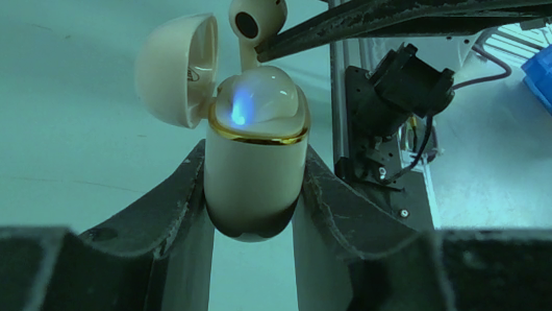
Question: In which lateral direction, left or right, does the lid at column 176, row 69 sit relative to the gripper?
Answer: Left

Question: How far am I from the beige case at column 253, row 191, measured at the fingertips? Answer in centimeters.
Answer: 6 centimetres

